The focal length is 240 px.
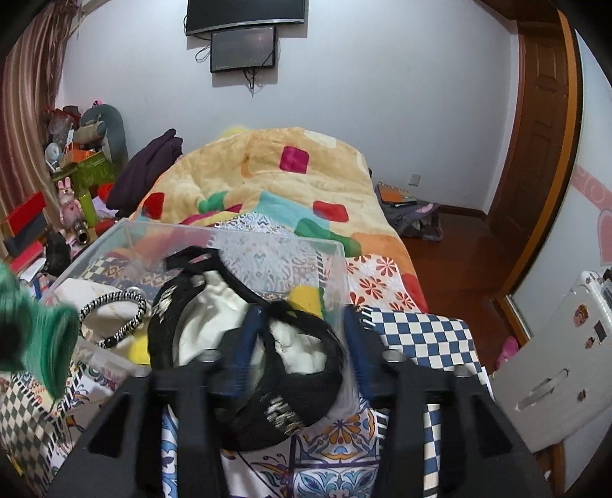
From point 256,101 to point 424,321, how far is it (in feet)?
4.921

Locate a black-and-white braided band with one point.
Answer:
(115,307)

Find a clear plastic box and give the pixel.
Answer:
[268, 239]

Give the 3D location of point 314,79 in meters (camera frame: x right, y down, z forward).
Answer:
(0.094, -1.065, 1.159)

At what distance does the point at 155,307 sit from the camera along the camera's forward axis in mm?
112

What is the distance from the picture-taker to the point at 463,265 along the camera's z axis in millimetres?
1235

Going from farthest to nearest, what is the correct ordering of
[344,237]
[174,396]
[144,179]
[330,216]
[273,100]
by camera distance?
[273,100], [144,179], [330,216], [344,237], [174,396]

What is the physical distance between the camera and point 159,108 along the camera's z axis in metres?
1.188

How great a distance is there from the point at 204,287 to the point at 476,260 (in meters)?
1.702

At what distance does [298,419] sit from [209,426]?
3.9 centimetres

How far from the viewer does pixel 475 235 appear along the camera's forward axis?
5.024ft

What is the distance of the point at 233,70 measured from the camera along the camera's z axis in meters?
1.061

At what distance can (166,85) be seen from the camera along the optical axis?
1090 mm

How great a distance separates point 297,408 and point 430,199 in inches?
78.28

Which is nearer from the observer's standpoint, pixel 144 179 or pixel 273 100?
pixel 144 179

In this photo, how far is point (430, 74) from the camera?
1062 millimetres

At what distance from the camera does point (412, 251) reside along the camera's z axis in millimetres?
1313

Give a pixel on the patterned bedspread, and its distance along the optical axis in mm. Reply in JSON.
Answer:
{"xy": [413, 337], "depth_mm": 217}

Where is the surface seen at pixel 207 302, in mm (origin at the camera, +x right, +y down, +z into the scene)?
(-53, 28, 127)

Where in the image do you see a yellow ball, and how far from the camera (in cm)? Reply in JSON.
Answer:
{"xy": [306, 299], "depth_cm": 20.1}

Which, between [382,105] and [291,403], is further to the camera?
[382,105]
